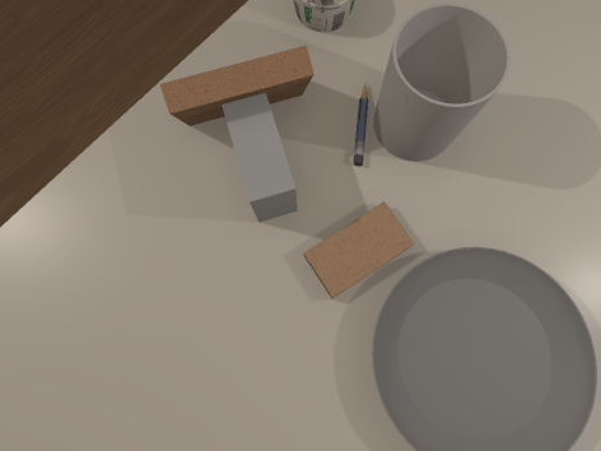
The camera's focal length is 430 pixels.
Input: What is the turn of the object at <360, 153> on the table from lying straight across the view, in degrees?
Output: 83 deg
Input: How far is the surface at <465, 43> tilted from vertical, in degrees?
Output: 1 deg
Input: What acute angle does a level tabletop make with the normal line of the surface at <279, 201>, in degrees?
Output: 0 deg
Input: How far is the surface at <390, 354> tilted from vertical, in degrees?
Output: 54 deg
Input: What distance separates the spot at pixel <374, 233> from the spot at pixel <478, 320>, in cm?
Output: 14 cm
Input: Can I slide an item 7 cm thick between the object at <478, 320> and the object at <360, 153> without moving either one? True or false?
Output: True
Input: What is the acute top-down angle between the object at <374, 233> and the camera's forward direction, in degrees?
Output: 60 deg
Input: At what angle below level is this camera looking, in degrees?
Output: 77 deg
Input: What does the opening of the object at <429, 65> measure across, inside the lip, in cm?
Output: 9 cm
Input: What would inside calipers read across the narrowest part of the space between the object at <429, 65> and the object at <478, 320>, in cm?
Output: 10 cm
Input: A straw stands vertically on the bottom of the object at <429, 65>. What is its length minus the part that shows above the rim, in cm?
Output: 13 cm
